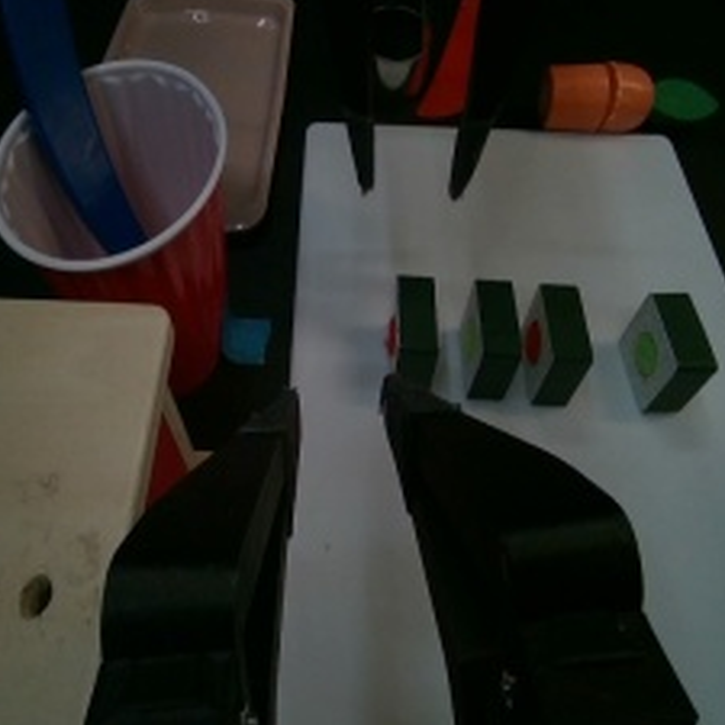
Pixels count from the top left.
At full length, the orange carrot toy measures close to 71 mm.
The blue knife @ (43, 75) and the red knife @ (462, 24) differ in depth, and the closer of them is the blue knife.
